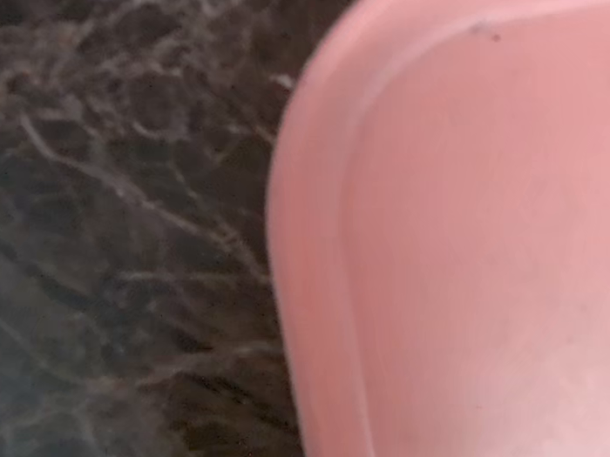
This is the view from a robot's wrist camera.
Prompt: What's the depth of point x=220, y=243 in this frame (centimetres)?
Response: It's about 9.2 centimetres away.

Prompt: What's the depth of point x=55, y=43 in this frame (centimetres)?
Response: It's about 8.8 centimetres away.

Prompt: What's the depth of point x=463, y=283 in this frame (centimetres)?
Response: It's about 9.0 centimetres away.

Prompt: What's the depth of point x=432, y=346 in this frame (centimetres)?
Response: It's about 9.2 centimetres away.

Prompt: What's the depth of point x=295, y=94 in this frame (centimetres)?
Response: It's about 8.7 centimetres away.

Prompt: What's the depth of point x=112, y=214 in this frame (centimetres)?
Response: It's about 9.2 centimetres away.

